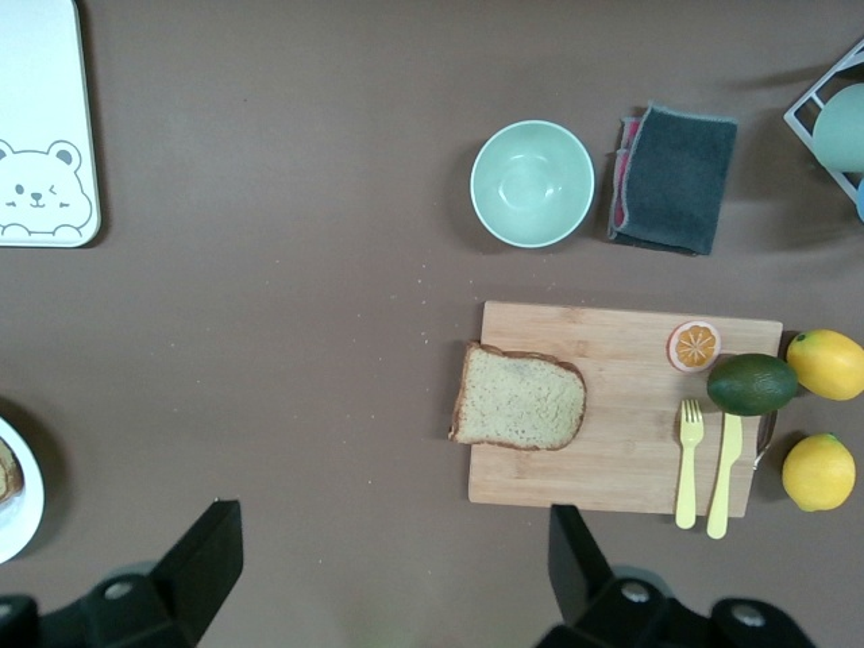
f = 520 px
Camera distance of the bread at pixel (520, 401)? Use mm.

568 mm

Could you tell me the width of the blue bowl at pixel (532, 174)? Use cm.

11.7 cm

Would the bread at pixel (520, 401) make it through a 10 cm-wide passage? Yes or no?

no

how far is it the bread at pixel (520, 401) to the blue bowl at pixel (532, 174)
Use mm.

239 mm

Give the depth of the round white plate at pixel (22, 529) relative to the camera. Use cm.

60.7 cm

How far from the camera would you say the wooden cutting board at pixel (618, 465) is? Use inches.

23.6 in

